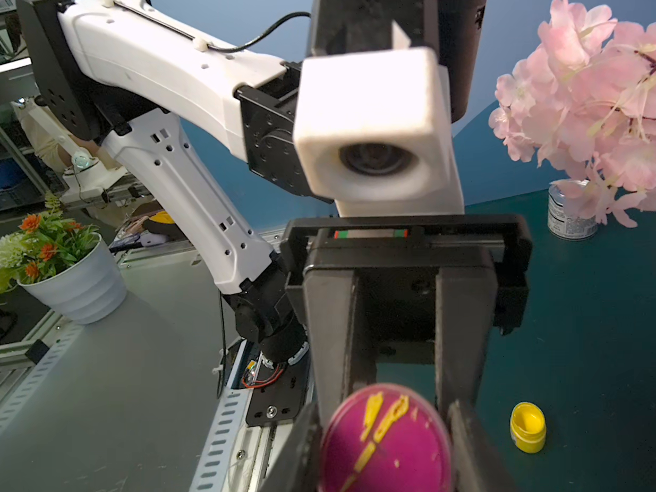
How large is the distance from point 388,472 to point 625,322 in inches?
19.16

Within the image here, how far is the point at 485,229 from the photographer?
147 mm

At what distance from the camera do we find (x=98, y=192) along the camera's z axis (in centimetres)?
130.7

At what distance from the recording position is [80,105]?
0.336 metres

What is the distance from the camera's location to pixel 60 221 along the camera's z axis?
703mm

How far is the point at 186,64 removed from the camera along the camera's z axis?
269 millimetres

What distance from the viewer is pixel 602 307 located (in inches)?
16.89

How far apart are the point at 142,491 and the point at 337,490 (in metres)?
0.483

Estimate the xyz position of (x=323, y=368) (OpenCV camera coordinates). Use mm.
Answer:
(0, 38, 125)

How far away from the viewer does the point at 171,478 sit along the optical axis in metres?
0.460

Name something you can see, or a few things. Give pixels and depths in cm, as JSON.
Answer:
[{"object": "lid", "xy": [385, 468], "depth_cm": 8.1}]

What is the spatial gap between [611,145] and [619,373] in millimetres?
304

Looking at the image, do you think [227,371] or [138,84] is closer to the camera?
[138,84]

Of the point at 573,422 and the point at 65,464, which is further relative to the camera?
the point at 65,464

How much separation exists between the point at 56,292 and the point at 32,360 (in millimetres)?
117

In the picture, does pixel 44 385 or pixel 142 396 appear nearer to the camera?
pixel 142 396

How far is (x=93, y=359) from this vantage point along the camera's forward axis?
2.215 ft

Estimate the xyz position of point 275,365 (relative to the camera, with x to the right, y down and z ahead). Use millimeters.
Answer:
(-67, 152, 520)
